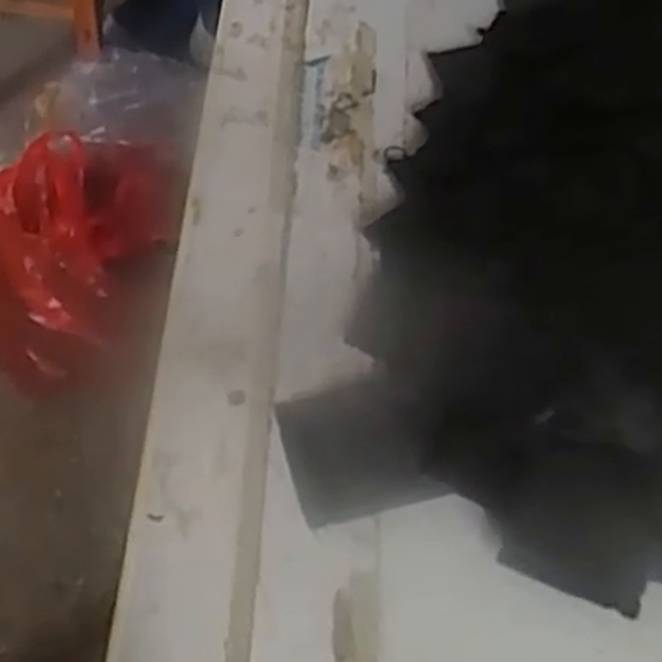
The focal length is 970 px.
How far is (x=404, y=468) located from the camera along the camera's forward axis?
415 mm

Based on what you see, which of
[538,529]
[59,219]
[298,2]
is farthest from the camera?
[59,219]

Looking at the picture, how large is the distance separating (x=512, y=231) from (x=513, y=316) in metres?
0.046

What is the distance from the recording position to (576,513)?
1.322 ft

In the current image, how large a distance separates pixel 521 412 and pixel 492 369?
0.022 m

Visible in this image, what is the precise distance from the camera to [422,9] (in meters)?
0.578

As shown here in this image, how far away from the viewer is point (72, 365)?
1178mm

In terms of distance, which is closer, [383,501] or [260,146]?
[383,501]

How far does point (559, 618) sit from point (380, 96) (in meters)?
0.283

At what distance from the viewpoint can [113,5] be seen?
1367mm

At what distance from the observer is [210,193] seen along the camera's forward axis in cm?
48.3

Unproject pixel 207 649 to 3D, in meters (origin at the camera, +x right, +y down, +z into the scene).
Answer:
(-0.047, 0.117, 0.376)

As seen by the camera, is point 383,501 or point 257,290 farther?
point 257,290

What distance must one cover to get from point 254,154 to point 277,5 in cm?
12.4

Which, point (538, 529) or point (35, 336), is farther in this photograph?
point (35, 336)

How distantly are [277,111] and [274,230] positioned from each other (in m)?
0.082

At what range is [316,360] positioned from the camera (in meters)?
0.439

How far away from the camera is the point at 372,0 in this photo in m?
0.583

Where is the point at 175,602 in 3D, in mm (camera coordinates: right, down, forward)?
(-60, 103, 384)

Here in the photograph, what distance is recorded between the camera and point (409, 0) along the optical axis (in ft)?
1.902

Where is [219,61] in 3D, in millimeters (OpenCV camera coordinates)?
(-64, -155, 544)

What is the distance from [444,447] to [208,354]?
0.109 meters

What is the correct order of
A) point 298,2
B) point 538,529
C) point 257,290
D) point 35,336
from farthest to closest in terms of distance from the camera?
point 35,336 → point 298,2 → point 257,290 → point 538,529
